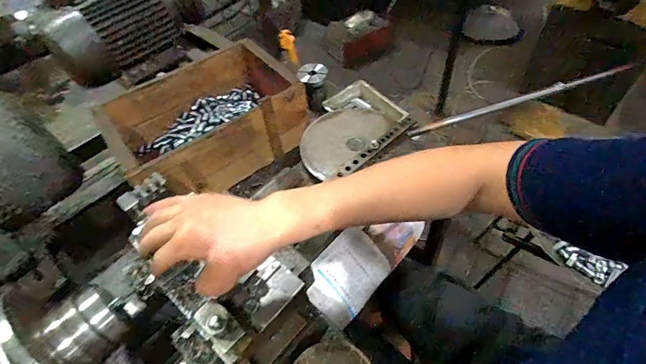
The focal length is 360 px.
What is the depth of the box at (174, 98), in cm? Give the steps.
Edge pixels: (121, 167), (300, 82)
Physical size: about 41.2 cm
Size in the image = sqrt((300 - 121)^2 + (167 - 82)^2) = 198 px
Distance from the camera = focal length * physical size / size in the image = 360 * 41.2 / 198 = 74.9 cm
